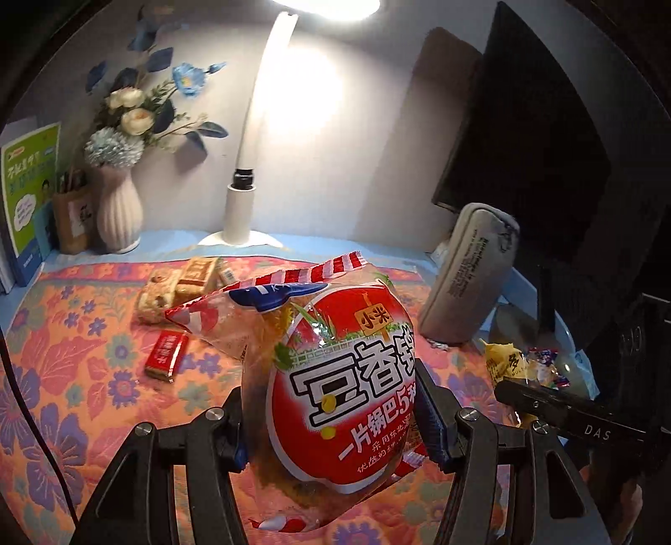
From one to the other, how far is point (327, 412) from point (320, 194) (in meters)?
0.50

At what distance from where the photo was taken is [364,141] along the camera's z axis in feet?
1.46

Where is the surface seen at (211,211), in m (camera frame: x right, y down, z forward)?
(-0.249, -0.170, 0.449)

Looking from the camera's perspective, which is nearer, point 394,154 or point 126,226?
point 126,226

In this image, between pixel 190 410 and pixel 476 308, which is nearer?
pixel 190 410

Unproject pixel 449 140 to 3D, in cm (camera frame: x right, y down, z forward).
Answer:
(26.0, -36.1, 47.7)

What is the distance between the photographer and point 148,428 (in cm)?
6.1

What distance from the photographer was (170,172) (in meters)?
0.37

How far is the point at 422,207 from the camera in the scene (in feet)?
1.92

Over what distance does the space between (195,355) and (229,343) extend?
19.9 cm

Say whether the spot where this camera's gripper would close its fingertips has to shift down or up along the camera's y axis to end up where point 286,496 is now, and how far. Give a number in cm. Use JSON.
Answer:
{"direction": "down", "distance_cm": 3.4}

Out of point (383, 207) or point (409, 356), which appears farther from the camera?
point (383, 207)

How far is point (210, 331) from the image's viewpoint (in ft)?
0.31

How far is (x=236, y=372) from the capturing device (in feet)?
0.83

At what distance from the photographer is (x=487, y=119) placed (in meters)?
0.35

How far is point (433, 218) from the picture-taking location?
2.014 feet

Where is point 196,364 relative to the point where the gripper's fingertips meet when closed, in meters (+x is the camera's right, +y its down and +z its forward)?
(-0.152, 0.039, 0.111)

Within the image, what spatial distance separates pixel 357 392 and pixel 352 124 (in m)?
0.50

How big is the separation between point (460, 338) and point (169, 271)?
431 mm

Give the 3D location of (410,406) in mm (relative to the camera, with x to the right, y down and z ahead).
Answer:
(28, 42, 89)

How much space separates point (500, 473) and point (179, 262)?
527 millimetres

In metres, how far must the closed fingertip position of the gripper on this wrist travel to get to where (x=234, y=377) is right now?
0.17

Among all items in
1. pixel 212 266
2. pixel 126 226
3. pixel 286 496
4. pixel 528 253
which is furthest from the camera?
pixel 528 253

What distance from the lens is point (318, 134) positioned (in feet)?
1.36

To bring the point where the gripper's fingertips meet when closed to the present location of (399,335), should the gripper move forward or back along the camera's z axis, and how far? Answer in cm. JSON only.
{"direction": "back", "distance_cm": 3.8}

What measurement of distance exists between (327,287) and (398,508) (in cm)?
22.5

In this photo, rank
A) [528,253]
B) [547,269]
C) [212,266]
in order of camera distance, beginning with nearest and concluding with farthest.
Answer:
[212,266], [547,269], [528,253]
